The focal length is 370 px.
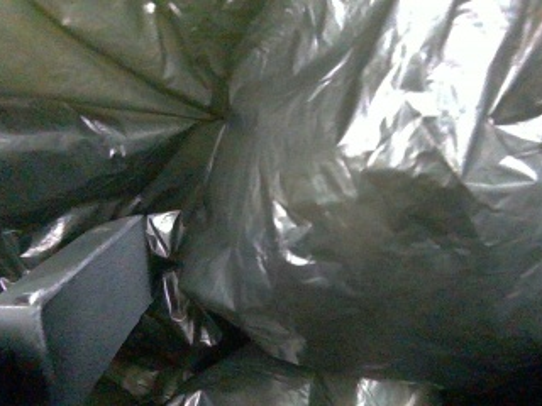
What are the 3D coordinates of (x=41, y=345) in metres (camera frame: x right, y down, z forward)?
(-0.036, 0.022, 0.059)

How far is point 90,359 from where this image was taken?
0.072 m

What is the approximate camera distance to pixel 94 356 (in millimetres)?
73

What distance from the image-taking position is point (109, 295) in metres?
0.077

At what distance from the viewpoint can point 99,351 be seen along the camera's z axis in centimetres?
7.4

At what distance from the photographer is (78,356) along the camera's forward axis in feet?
0.222

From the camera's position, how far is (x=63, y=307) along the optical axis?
0.063 meters

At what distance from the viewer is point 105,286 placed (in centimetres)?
7.5

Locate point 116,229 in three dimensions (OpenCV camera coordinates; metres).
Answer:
(-0.034, 0.006, 0.083)

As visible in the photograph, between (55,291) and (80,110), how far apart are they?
4.4cm

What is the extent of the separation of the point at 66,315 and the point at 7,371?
1.0 cm

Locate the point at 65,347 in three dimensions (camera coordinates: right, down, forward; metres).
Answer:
(-0.035, 0.025, 0.064)

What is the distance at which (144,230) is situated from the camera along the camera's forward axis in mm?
91

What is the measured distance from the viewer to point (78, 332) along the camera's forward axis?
0.068 meters
